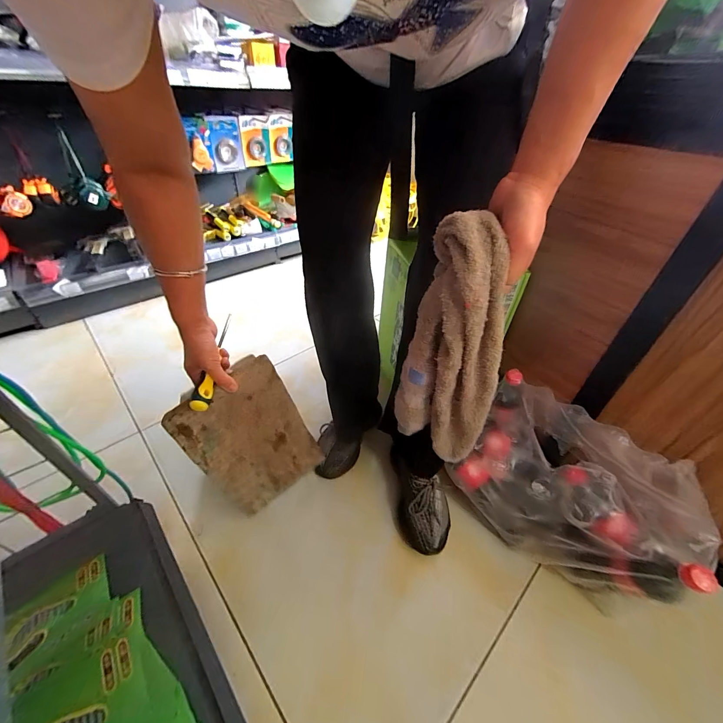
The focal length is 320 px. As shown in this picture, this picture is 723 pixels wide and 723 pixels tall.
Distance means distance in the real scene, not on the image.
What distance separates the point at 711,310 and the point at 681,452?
0.258 metres

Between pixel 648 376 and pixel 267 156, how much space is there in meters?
1.725

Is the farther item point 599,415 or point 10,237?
point 10,237

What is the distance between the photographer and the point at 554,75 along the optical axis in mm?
281

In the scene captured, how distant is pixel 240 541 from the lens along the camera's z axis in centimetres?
65.9

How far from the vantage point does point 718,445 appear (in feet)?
1.723

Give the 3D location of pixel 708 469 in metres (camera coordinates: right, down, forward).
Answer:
(0.587, 0.182, 0.546)

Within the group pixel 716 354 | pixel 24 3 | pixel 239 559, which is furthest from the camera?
pixel 239 559

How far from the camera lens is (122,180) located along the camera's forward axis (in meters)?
0.328

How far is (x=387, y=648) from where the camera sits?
51.6 cm

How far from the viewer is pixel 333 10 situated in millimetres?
107

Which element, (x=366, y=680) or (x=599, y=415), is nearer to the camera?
(x=366, y=680)

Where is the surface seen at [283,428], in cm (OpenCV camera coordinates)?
(-14.4, 12.4, 59.6)

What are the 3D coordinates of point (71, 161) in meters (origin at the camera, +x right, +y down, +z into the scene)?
(-0.963, -0.665, 1.069)

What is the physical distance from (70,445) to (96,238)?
1.203 metres

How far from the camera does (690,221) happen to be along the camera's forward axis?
420mm

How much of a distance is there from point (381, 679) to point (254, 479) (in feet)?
1.189

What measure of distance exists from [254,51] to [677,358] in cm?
158.1

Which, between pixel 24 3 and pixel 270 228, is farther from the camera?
pixel 270 228

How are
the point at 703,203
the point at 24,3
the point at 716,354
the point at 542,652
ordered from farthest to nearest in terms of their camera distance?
the point at 542,652
the point at 716,354
the point at 703,203
the point at 24,3

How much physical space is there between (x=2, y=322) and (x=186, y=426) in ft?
3.304

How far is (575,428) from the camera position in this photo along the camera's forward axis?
55.4cm

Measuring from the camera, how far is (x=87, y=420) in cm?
83.2
